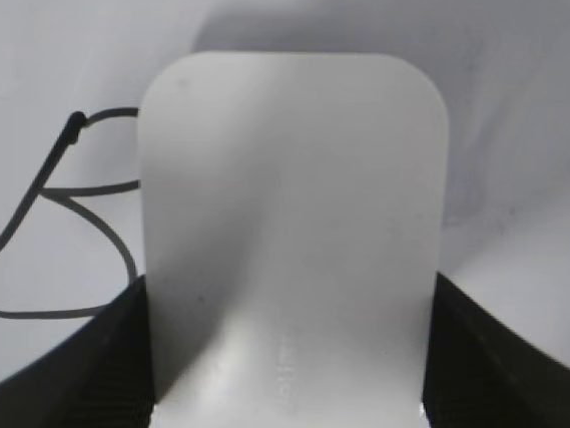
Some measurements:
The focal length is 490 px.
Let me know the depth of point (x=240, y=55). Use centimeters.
Roughly 9.5 cm
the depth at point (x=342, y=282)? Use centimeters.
Roughly 10.2 cm
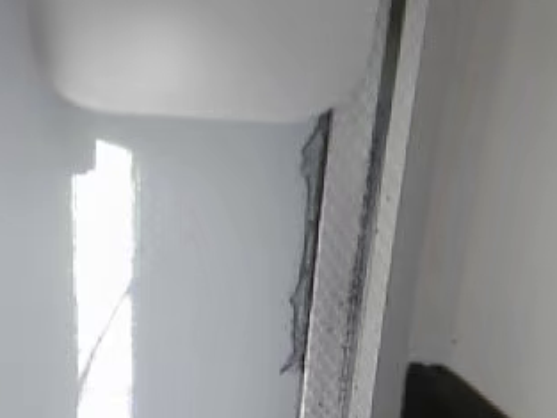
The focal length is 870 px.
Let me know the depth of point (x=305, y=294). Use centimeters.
Roughly 20.5 cm
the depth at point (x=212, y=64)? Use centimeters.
Roughly 16.1 cm
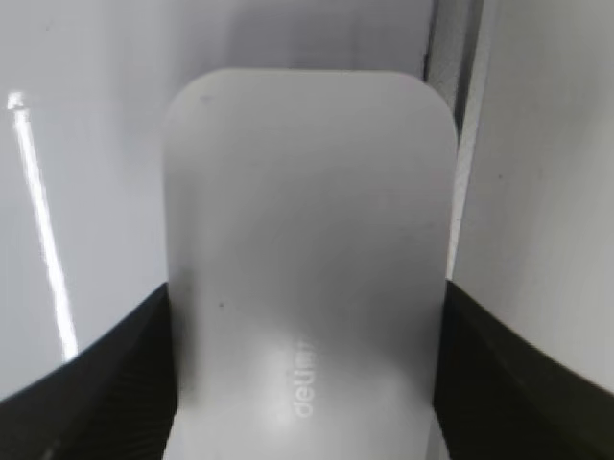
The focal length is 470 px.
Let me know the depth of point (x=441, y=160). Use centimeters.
Roughly 9.9 cm
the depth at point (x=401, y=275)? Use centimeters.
Roughly 10.2 cm
